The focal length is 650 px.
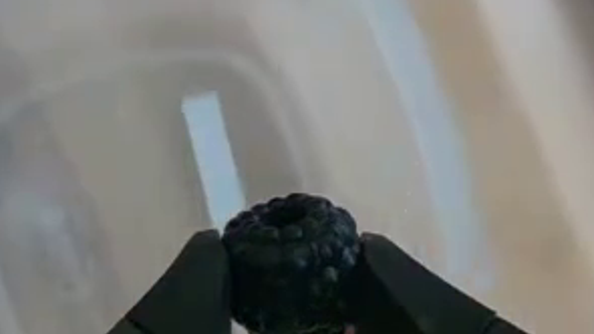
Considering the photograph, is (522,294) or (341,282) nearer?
(341,282)

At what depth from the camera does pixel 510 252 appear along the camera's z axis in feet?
0.859

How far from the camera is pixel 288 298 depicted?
10.1 cm

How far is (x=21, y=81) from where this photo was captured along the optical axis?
7.90 inches

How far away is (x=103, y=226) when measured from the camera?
212 millimetres

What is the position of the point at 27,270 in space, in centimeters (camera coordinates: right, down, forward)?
(-8.6, 3.3, 20.2)

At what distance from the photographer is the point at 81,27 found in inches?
8.32

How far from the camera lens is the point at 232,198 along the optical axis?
0.229 m

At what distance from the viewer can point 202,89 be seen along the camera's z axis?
0.223 meters

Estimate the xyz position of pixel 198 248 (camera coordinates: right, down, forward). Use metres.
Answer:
(-0.015, 0.012, 0.098)

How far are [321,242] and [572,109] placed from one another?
21.0 centimetres

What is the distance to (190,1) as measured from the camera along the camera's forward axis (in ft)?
0.730

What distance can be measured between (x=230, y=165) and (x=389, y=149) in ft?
0.194

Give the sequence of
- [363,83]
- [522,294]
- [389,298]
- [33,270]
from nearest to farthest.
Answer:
[389,298] < [33,270] < [363,83] < [522,294]

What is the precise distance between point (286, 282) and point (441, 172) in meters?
0.154

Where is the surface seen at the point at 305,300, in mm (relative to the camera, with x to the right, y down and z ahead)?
(1, 20, 101)

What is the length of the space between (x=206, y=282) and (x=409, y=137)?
0.169m

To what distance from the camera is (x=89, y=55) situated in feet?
0.691

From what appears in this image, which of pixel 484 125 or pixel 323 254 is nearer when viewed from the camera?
pixel 323 254

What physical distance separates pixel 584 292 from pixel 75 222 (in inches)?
7.99

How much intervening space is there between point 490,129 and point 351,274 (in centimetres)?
18.5

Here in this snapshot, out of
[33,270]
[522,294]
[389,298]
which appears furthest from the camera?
[522,294]

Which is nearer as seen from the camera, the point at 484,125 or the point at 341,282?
the point at 341,282
